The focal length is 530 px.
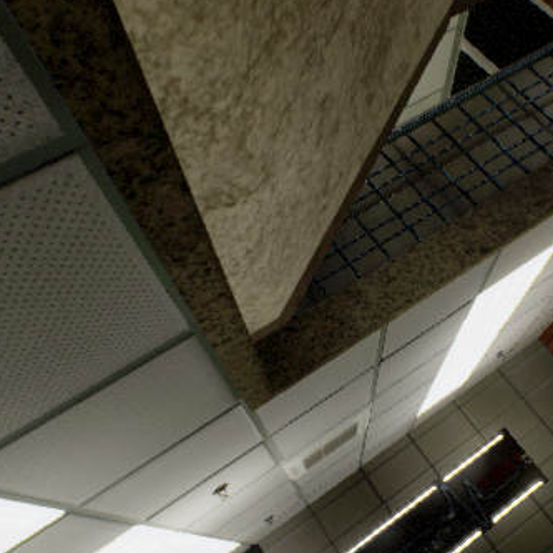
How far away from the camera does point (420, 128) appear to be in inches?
162

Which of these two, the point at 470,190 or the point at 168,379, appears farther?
the point at 470,190

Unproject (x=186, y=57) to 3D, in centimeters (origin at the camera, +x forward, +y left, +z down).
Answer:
(147, 22, -56)

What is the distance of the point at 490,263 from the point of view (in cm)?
365

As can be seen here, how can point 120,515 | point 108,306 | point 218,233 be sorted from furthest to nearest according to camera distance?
point 120,515 → point 218,233 → point 108,306

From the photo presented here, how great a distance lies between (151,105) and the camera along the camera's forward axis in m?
1.14

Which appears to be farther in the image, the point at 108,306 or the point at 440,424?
the point at 440,424

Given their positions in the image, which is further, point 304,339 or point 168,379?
point 304,339

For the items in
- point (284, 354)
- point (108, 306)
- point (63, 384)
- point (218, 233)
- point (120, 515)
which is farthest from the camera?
point (120, 515)

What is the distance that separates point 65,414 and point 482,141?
3.47 metres

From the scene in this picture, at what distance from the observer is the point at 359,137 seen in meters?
3.09

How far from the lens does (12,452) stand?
2038mm

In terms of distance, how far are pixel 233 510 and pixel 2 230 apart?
14.7 ft

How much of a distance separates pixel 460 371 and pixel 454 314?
286 centimetres

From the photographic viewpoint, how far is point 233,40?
1.58 metres

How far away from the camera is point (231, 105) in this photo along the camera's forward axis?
66.6 inches

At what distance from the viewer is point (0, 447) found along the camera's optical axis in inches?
78.1

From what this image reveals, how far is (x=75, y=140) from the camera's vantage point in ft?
4.06

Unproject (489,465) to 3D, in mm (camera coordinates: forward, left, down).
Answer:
(8002, -3466, 3083)

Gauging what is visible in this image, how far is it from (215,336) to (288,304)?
40.6 inches

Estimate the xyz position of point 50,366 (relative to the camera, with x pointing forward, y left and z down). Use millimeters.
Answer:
(1770, 692, 291)

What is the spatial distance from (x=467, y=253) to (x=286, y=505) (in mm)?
4994

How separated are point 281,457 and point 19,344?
3.40m
